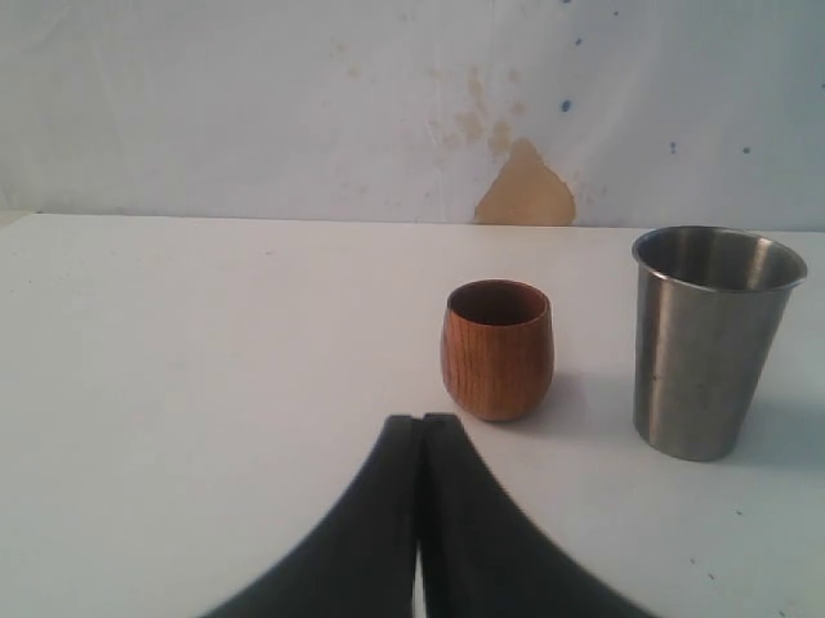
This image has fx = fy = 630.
1. Imagine arms parked at each side of the frame. Which arm, right or left, would need to stretch less to reach the steel tumbler at (708,341)?
right
2. If motion from the wooden cup at (499,349)'s position to the steel tumbler at (708,341)'s position continued one more equal step, would it end up to the left or right of the steel tumbler at (708,341)?
right
3. If y increases upward from the bottom of the image, is the y of the wooden cup at (499,349) minus the y of the tan stain at (526,191) positive or negative?
negative
